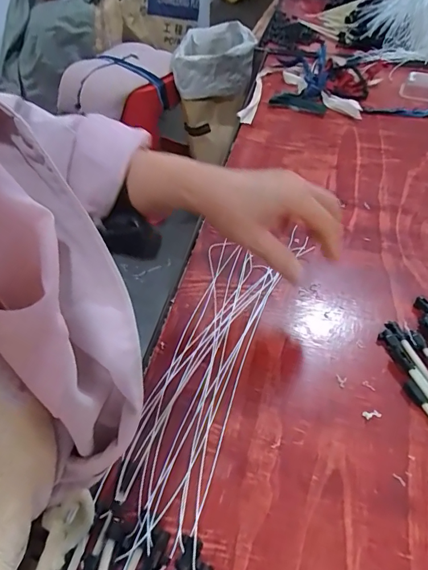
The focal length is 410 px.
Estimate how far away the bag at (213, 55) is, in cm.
139.7
